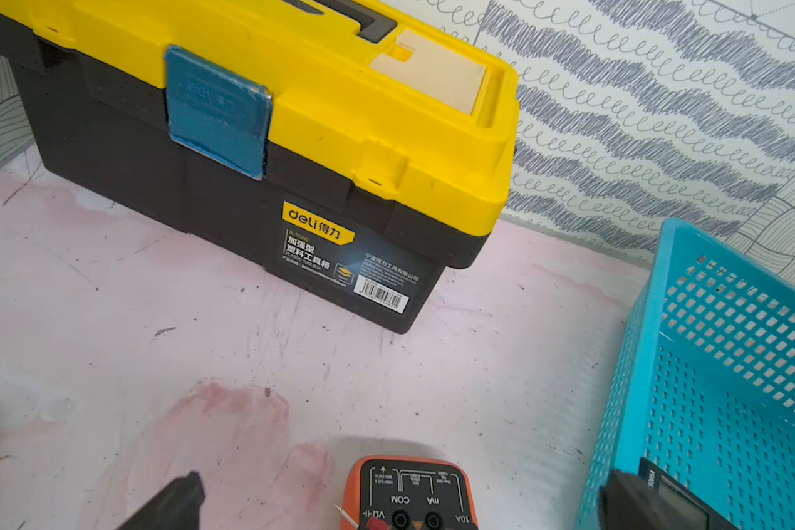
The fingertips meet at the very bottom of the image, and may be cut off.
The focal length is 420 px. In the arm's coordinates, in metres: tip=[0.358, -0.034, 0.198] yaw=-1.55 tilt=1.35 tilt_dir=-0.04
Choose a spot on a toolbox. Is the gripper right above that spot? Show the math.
Toolbox: pixel (239, 98)
Spot straight below the gripper: below the image
Gap right in the image ≈ -0.094 m
Gap up in the image ≈ 0.200 m
Image right, in the arm's axes = (cos(yaw), sin(yaw)) = (cos(-1.55), sin(-1.55)) = (0.021, -1.000)
Image up, in the arm's axes = (-sin(yaw), cos(yaw)) = (1.000, 0.021)
Move = gap right × image right + gap up × image up = -0.094 × (0.021, -1.000) + 0.200 × (1.000, 0.021) = (0.198, 0.098) m
New position = tip + move = (0.358, -0.034) + (0.198, 0.098) = (0.556, 0.064) m
Distance to move = √(0.198² + 0.098²) = 0.221 m
Lined up (within 0.02 m)? 0.221 ≥ 0.02, so no
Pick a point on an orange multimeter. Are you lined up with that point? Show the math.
Orange multimeter: pixel (414, 492)
Spot straight below the gripper: below the image
Gap right in the image ≈ 0.048 m
Gap up in the image ≈ 0.064 m
Image right, in the arm's axes = (cos(yaw), sin(yaw)) = (cos(-1.55), sin(-1.55)) = (0.021, -1.000)
Image up, in the arm's axes = (-sin(yaw), cos(yaw)) = (1.000, 0.021)
Move = gap right × image right + gap up × image up = 0.048 × (0.021, -1.000) + 0.064 × (1.000, 0.021) = (0.065, -0.047) m
New position = tip + move = (0.358, -0.034) + (0.065, -0.047) = (0.423, -0.081) m
Distance to move = √(0.065² + (-0.047)²) = 0.080 m
Lined up (within 0.02 m)? 0.080 ≥ 0.02, so no
